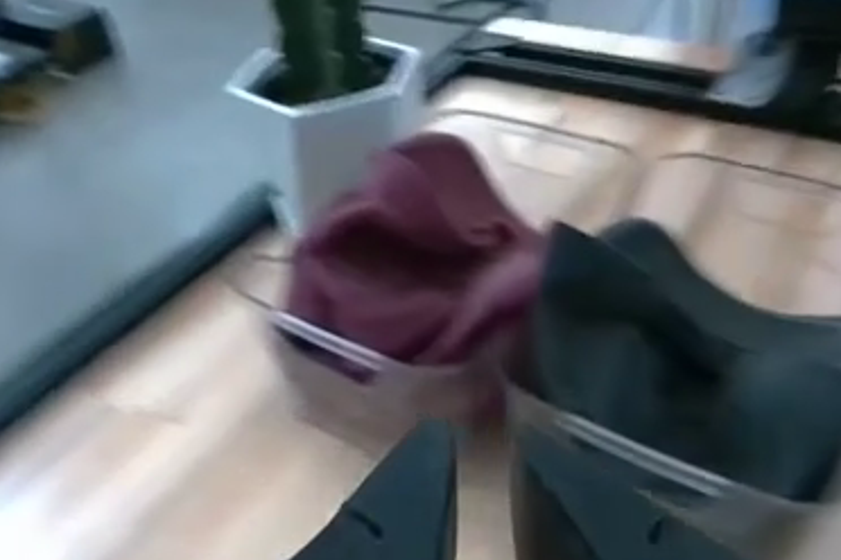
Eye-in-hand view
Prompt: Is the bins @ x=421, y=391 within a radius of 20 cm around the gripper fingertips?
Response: no

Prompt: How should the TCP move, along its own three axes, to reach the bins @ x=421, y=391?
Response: 1.1 cm to the left, 11.1 cm down and 25.9 cm forward

